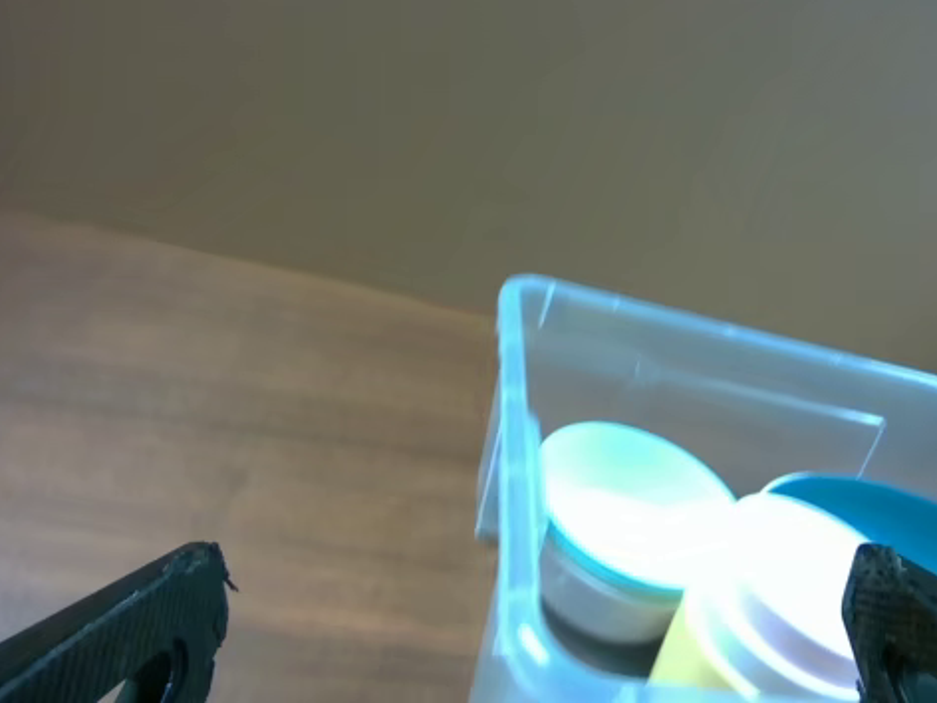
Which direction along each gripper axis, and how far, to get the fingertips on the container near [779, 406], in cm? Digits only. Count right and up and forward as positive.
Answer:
+16.3, -15.7, +30.6
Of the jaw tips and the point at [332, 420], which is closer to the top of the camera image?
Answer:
The point at [332, 420].
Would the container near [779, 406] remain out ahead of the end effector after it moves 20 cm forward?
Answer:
Yes.
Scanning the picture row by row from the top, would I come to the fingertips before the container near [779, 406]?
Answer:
No.
